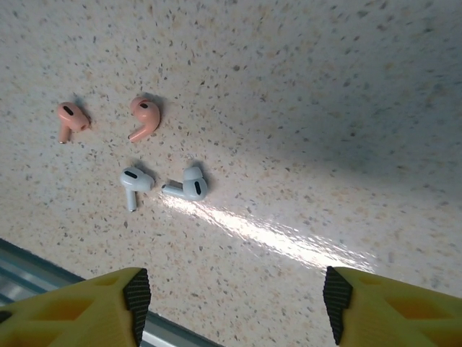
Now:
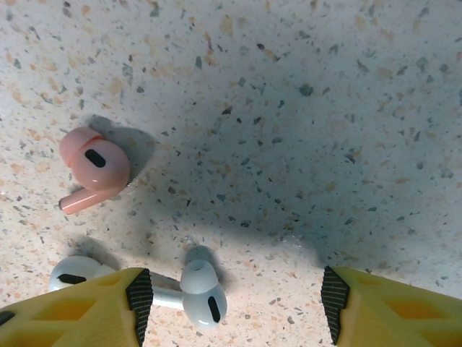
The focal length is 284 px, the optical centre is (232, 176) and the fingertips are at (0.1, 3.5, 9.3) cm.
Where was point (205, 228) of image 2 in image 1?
[196, 148]
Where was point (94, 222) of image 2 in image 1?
[143, 150]
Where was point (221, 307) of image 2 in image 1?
[202, 188]
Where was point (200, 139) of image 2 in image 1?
[191, 98]
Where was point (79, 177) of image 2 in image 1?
[136, 116]
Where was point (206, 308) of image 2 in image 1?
[193, 188]
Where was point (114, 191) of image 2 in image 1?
[153, 128]
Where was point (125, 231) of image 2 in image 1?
[158, 154]
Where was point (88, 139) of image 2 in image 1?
[142, 100]
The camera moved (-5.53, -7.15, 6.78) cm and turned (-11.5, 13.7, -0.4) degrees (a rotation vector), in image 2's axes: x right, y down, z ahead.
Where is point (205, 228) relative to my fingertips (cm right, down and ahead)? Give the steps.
Match in image 1: (196, 148)
Lens distortion: small
Without the rotation = (196, 148) rotated by (11.5, -13.7, 0.4) degrees = (120, 84)
Shift in y = 84 - 228 = -144 px
Pixels from centre = 84 - 176 = -92 px
Depth = (focal length × move down - pixels from centre × move ahead) / shift = (284 × (-7.15) - (-92) × 6.78) / (-144) = (-2030.6 - (-623.76)) / (-144) = -1406.84 / (-144) = 9.8 cm
Right of the camera = (x - centre x) × depth / focal length = (205 - 232) × 9.8 / 284 = -0.9 cm
Down from the camera = (y - centre y) × depth / focal length = (228 - 176) × 9.8 / 284 = 1.8 cm
Offset = (right, down, depth) - fingertips = (-0.9, 1.8, 9.8) - (0.1, 3.5, 9.3) = (-1.0, -1.7, 0.5) cm
Would closing now pinch that exact spot? maybe
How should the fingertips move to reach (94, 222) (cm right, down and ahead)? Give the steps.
Match in image 1: (143, 150)
Lens distortion: small
Without the rotation = (143, 150) rotated by (11.5, -13.7, 0.4) degrees = (55, 83)
Shift in y = 83 - 222 = -139 px
Pixels from centre = 83 - 176 = -93 px
Depth = (focal length × move down - pixels from centre × move ahead) / shift = (284 × (-7.15) - (-93) × 6.78) / (-139) = (-2030.6 - (-630.54)) / (-139) = -1400.06 / (-139) = 10.1 cm
Right of the camera = (x - centre x) × depth / focal length = (94 - 232) × 10.1 / 284 = -4.9 cm
Down from the camera = (y - centre y) × depth / focal length = (222 - 176) × 10.1 / 284 = 1.6 cm
Offset = (right, down, depth) - fingertips = (-4.9, 1.6, 10.1) - (0.1, 3.5, 9.3) = (-5.0, -1.9, 0.8) cm
Would closing now pinch that exact spot? no
